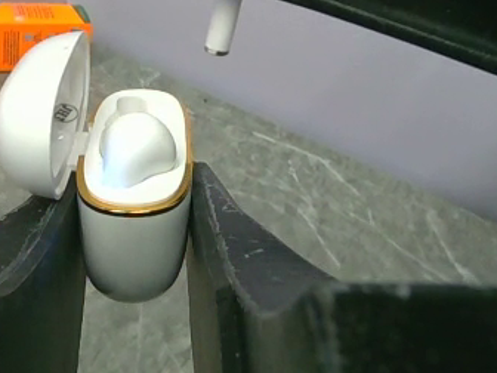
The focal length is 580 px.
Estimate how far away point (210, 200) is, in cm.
11.2
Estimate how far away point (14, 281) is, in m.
0.075
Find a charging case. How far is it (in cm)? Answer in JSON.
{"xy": [132, 156], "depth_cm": 10.9}
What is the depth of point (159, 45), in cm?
88.8
